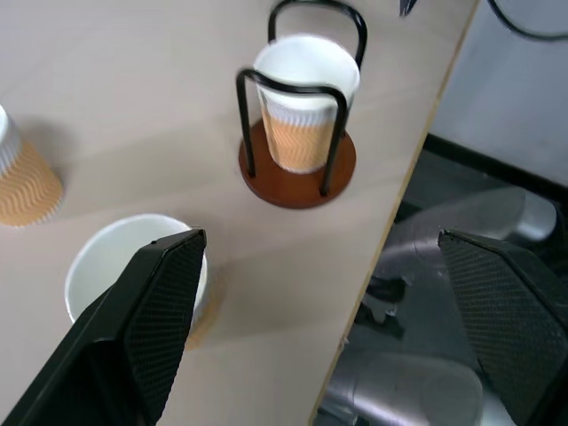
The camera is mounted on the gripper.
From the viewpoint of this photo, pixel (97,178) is 0.315 m away.
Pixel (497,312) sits 0.077 m from the camera.
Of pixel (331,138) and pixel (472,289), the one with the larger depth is pixel (331,138).
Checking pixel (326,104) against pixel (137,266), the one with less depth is pixel (137,266).
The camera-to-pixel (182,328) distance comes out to 0.085 m.
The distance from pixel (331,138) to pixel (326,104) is 0.026 m.
